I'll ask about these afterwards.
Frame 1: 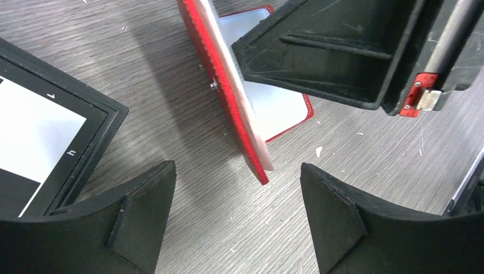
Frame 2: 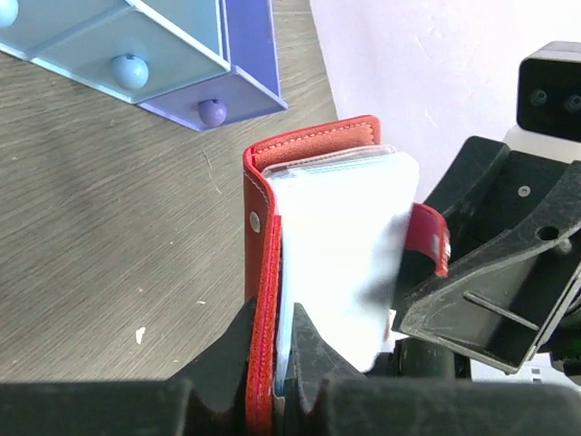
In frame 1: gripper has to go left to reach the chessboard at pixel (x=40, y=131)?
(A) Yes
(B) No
(A) Yes
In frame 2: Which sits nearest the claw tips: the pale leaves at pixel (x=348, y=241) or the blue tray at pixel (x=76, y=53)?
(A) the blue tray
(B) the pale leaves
(B) the pale leaves
